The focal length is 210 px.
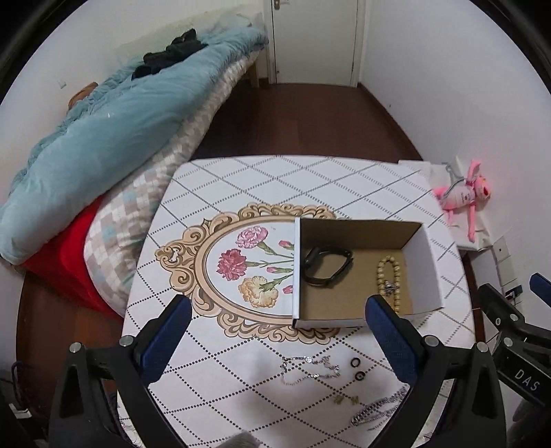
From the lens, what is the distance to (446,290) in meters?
0.251

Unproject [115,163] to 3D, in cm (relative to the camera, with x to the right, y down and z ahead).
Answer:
(-32.8, -14.3, 31.8)

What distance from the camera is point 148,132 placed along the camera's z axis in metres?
0.368

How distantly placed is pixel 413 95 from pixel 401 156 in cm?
43.3

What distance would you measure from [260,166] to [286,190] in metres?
0.081

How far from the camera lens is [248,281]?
0.926 ft

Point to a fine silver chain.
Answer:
(307,370)

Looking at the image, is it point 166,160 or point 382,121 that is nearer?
point 166,160

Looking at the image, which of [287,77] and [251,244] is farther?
[287,77]

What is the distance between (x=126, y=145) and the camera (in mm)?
329

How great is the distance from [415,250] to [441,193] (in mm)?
625

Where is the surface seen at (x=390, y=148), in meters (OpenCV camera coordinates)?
(0.737, -0.563, 1.159)

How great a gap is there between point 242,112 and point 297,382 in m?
1.666

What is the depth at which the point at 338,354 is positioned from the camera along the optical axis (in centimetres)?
22.4

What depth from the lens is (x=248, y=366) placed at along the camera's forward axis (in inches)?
8.72

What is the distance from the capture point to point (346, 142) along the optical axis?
1173 millimetres

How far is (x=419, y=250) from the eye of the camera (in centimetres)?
24.2

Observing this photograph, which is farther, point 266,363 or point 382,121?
point 382,121
